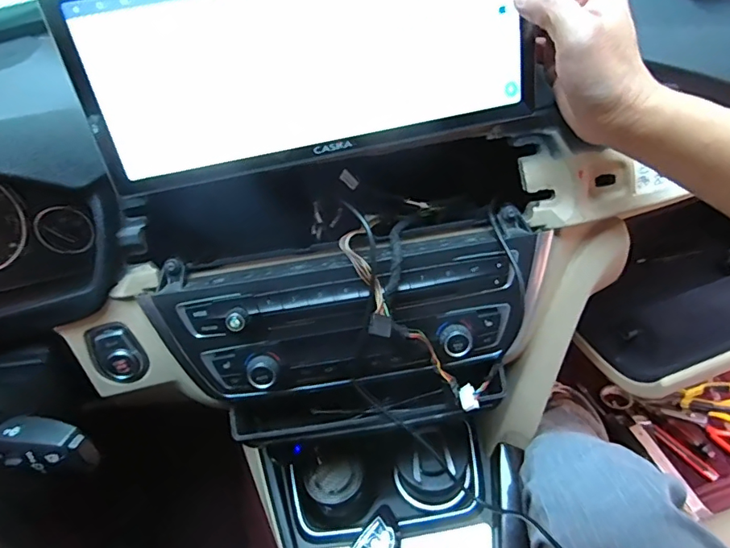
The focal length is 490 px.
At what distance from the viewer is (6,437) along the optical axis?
275 mm

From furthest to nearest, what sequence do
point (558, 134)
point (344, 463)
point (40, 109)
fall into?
1. point (344, 463)
2. point (558, 134)
3. point (40, 109)

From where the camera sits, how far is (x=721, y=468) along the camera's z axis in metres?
0.80

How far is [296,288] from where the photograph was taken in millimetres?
397

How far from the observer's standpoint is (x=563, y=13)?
305 mm

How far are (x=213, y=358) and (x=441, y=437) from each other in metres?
0.26

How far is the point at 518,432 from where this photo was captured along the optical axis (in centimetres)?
50.0

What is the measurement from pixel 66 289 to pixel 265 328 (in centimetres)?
16.4

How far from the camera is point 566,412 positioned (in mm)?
683

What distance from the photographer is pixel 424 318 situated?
1.360 ft

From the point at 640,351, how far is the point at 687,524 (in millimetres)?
197

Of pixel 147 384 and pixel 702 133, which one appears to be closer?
pixel 702 133

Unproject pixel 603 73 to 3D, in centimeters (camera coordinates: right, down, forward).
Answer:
(15.2, -12.8, 31.2)

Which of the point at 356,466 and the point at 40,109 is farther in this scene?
the point at 356,466

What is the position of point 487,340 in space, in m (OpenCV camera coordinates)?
(0.107, 0.058, 0.425)

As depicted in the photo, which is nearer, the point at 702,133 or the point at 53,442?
the point at 53,442

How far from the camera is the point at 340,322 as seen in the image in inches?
15.93

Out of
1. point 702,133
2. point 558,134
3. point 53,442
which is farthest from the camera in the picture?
point 558,134

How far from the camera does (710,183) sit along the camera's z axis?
33.0cm

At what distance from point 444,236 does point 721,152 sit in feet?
0.65

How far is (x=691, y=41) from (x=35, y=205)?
572 millimetres

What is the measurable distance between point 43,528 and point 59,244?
513 mm

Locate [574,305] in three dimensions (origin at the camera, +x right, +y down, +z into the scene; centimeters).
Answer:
(19.6, 2.9, 45.8)
